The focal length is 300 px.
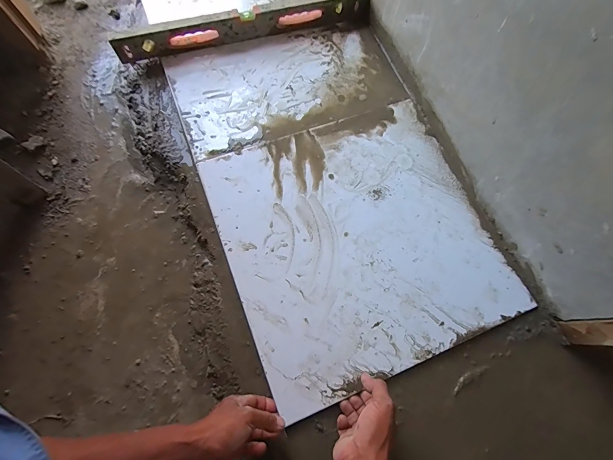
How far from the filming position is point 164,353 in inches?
20.91

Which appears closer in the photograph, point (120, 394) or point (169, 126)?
point (120, 394)

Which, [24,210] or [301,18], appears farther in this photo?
[301,18]

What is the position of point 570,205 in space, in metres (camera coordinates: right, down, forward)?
(0.384, -0.035, 0.443)

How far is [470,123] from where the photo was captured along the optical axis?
559 mm

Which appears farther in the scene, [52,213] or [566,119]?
[52,213]

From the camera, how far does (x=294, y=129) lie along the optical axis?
0.649 metres

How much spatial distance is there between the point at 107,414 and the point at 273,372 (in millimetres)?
282

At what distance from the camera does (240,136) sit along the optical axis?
632mm

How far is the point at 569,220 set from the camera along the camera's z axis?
0.451 metres

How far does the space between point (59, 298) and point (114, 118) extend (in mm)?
387

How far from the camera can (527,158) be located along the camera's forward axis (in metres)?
0.477

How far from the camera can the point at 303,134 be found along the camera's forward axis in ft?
2.110

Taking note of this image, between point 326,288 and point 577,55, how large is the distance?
0.467 meters

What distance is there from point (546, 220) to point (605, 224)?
80mm

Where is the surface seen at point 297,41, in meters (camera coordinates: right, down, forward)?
(-0.021, -0.446, 0.718)

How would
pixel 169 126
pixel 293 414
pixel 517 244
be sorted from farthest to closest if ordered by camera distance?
pixel 169 126, pixel 517 244, pixel 293 414

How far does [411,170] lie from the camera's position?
0.631 metres

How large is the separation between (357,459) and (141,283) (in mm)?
456

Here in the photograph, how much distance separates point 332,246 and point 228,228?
197 millimetres

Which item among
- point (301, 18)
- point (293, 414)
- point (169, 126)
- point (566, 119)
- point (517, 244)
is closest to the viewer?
point (566, 119)

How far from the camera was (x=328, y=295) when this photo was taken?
539 millimetres

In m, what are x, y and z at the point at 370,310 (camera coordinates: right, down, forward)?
(0.113, 0.142, 0.535)
